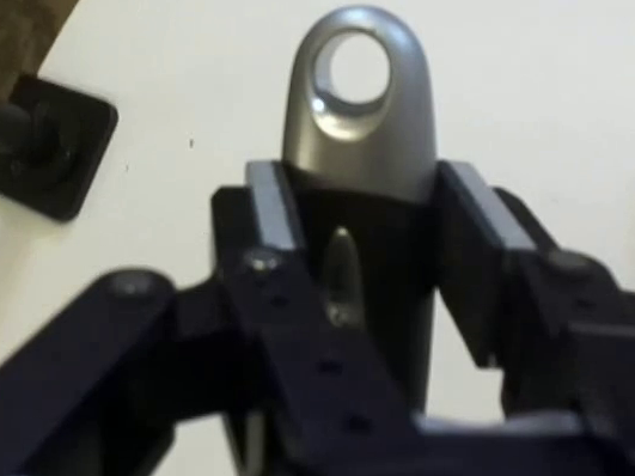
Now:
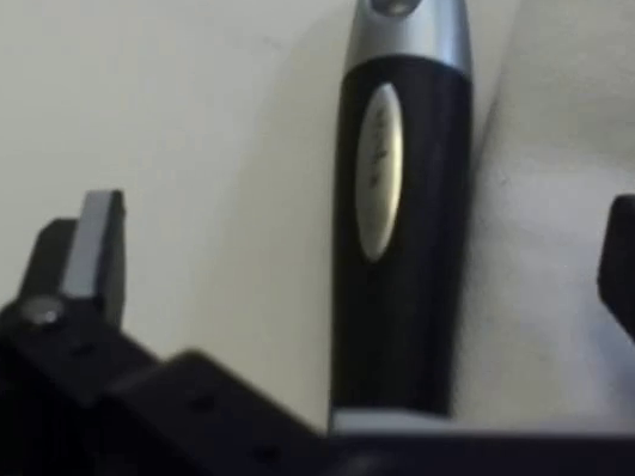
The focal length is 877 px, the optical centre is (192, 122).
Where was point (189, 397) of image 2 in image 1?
on the gripper
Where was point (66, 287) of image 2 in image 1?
on the gripper
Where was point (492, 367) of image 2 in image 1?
out of view
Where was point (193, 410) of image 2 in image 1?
on the gripper
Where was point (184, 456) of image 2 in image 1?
on the gripper
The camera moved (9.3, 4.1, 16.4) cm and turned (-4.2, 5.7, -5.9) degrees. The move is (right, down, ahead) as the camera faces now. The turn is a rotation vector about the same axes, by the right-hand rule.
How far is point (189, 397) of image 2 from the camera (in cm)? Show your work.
Match in image 1: it moves with the camera, so can't triangulate
Depth ~ 9.2 cm
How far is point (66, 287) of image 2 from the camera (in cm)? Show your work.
Match in image 1: it moves with the camera, so can't triangulate
Depth ~ 12.5 cm
